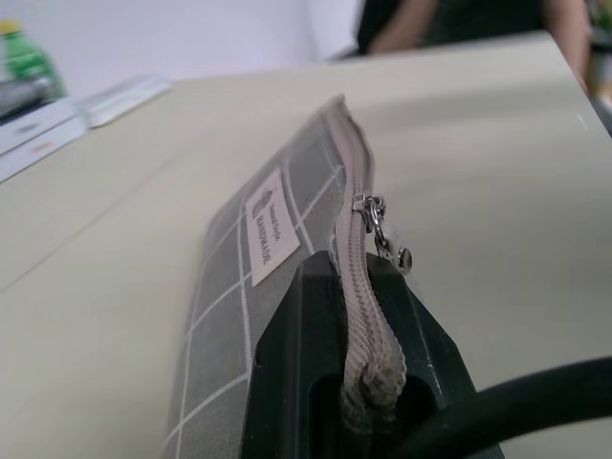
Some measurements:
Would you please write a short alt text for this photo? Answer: A gripper holds a grey grid-patterned zip pouch over a pale table.
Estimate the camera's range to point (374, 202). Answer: 9.6 cm.
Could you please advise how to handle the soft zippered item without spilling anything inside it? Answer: Keep the zipper closed and grip it gently.
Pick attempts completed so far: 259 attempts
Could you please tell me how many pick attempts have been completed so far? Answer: 259 attempts
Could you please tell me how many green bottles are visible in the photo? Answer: One green bottle
